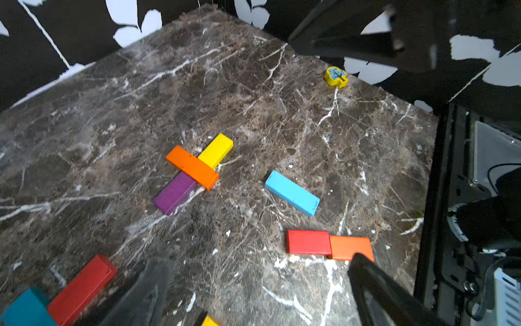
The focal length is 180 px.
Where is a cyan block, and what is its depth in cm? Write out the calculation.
Location: (292, 192)
Opposite edges: (268, 177), (316, 209)
Size in the image = √((316 − 268)² + (209 − 177)²) = 58 px
Actual size ≈ 8.7 cm
Depth = focal length × actual size ÷ size in the image = 180 × 8.7 ÷ 58 = 27.0 cm
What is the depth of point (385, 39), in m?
0.107
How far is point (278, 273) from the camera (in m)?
0.249
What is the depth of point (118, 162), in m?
0.301
